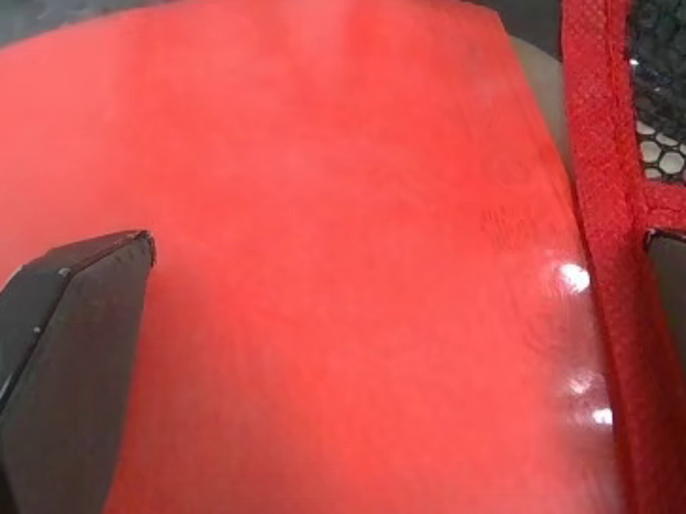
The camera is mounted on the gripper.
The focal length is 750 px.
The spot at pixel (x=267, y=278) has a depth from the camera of 112 mm.
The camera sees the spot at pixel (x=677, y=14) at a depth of 120 mm.
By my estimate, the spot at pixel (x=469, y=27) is 131 mm from the camera.
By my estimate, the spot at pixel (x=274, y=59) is 132 mm from the camera.
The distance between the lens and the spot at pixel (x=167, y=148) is 127 mm.
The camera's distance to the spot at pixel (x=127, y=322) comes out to 94 mm.
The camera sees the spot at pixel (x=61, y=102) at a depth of 135 mm.
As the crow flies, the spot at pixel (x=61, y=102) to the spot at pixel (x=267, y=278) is 56 mm.
